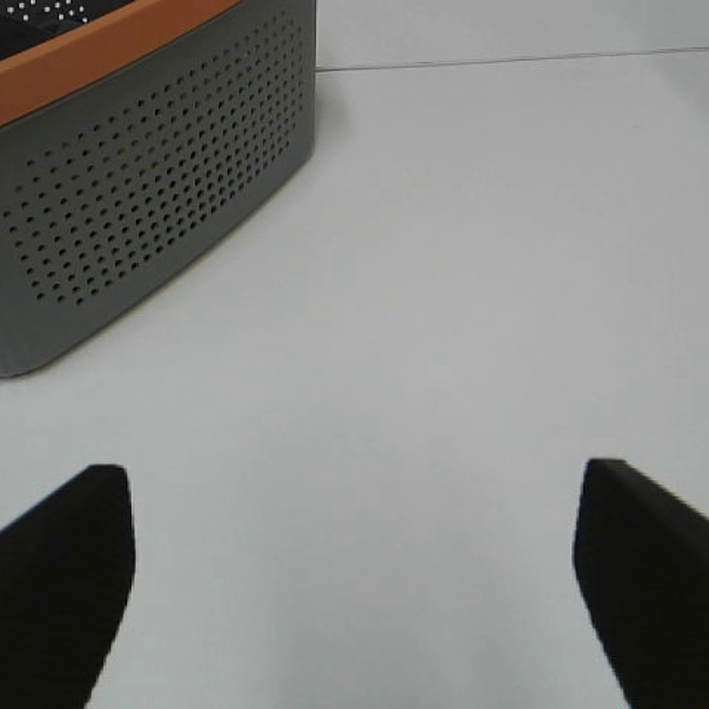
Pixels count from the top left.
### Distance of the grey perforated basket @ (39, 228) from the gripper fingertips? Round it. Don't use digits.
thirty-three centimetres

